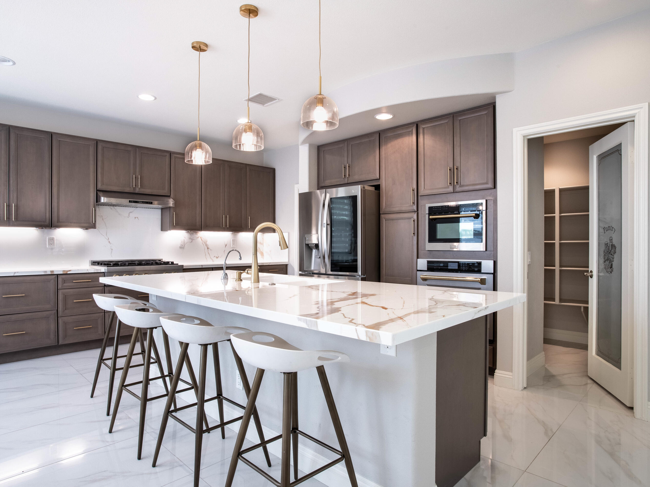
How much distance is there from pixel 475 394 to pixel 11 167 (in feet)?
14.7

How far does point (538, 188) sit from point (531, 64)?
104 centimetres

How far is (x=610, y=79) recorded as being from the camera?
8.91ft

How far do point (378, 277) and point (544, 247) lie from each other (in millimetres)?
1950

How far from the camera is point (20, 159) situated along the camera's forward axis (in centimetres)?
384

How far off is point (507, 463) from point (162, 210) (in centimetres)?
456

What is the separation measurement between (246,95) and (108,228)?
234cm

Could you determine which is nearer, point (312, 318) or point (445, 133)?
point (312, 318)

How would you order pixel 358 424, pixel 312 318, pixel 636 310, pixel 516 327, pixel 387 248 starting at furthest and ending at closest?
pixel 387 248
pixel 516 327
pixel 636 310
pixel 358 424
pixel 312 318

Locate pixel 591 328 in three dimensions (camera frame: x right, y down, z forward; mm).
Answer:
(2233, 715, 3383)

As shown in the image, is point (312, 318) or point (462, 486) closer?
point (312, 318)

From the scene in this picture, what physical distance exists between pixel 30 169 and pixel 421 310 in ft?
13.8

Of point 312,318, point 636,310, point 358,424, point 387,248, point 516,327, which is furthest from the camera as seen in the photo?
point 387,248

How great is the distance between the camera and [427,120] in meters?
3.81

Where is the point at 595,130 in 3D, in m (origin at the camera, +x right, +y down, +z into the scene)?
(2.74, -1.14, 4.08)

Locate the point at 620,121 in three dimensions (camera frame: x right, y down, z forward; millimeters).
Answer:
(1986, -822, 2720)

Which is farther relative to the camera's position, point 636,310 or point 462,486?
point 636,310

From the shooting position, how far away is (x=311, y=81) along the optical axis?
359 cm

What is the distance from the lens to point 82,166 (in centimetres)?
420

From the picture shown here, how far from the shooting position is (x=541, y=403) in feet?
9.45

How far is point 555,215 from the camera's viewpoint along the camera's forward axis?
447cm

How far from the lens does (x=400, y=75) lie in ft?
11.2

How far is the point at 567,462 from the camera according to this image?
2.10 m
